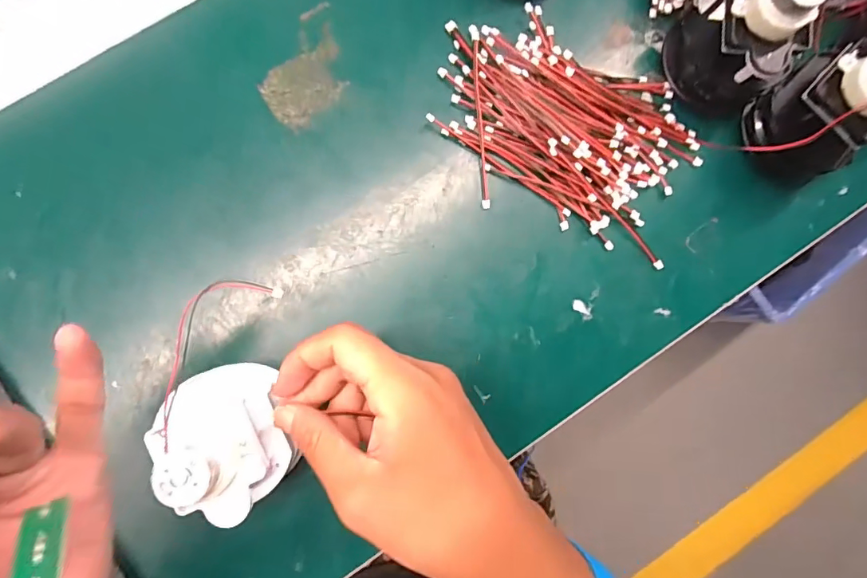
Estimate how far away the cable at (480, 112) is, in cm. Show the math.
Opposite edges: (473, 33), (485, 209)
Actual span ~ 11.0 cm
Span in pixels = sqrt((485 - 473)**2 + (209 - 33)**2) = 176 px
Focal length ~ 470 px
Distance from the camera = focal length * actual span / span in pixels = 470 * 11.0 / 176 = 29.4 cm
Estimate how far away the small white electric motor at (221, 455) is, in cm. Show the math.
Opposite edges: (226, 364), (225, 528)
Actual span ~ 8.1 cm
Span in pixels = sqrt((226 - 225)**2 + (528 - 364)**2) = 164 px
Distance from the camera = focal length * actual span / span in pixels = 470 * 8.1 / 164 = 23.2 cm
